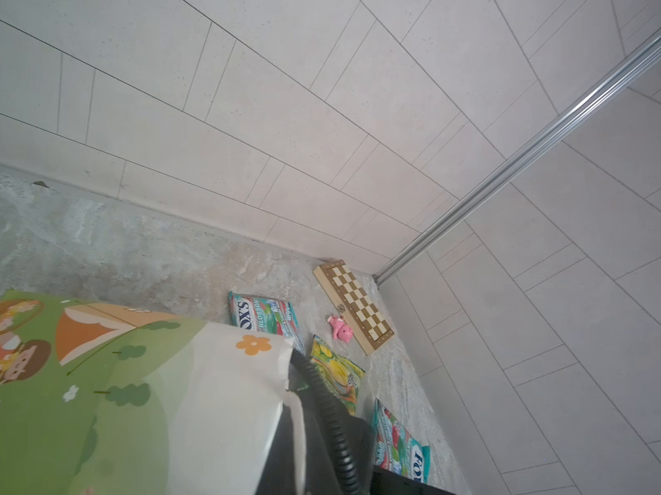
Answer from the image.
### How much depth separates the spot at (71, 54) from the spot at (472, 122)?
32.8 centimetres farther.

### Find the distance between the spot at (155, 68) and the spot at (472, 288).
I get 84.4 centimetres.

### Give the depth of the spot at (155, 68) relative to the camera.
Somewhere near 39.3 centimetres.

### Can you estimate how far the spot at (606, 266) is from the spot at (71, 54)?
Best guess: 100.1 centimetres.

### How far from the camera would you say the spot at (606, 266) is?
Roughly 64.8 centimetres.

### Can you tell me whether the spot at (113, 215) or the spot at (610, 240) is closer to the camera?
It looks like the spot at (113, 215) is nearer.

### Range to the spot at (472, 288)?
Approximately 81.0 centimetres.

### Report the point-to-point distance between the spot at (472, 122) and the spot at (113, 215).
About 75.9 centimetres, straight-line.

